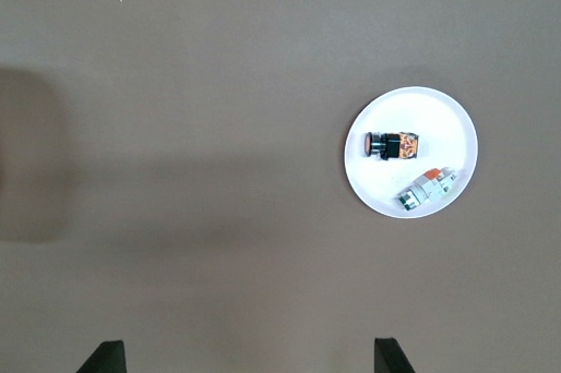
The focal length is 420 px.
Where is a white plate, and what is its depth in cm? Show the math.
Location: (421, 110)
Edge pixels: (344, 152), (477, 152)
Size in pixels = 477 - 344 = 133 px
Physical size ≈ 18.5 cm
Depth = focal length * physical size / size in pixels = 420 * 18.5 / 133 = 58.4 cm
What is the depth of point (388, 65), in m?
0.573
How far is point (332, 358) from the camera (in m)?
0.682
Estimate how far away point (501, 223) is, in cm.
62.2
